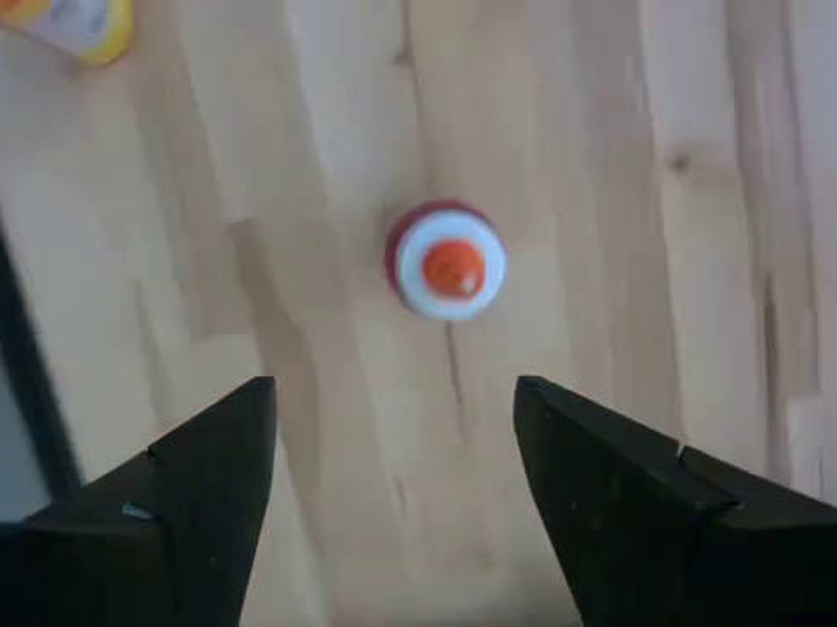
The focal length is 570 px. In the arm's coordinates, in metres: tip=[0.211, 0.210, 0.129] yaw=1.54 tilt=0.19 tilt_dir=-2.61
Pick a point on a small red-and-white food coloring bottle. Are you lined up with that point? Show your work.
Small red-and-white food coloring bottle: pixel (445, 262)
Spot straight below the gripper: (413, 291)
Offset right in the picture: about 0.007 m
Offset up in the picture: about 0.024 m
Picture right, in the arm's axes = (cos(yaw), sin(yaw)) = (cos(1.54), sin(1.54)) = (0.031, 1.000)
Picture up, in the arm's axes = (-sin(yaw), cos(yaw)) = (-1.000, 0.031)
Move = offset right * picture right + offset up * picture up = 0.007 * (0.031, 1.000) + 0.024 * (-1.000, 0.031) = (-0.024, 0.008) m
New position = tip + move = (0.211, 0.210) + (-0.024, 0.008) = (0.187, 0.218) m
Length of the move = sqrt((-0.024)^2 + 0.008^2) = 0.025 m
Lined up (within 0.02 m)? 0.025 >= 0.02, so no
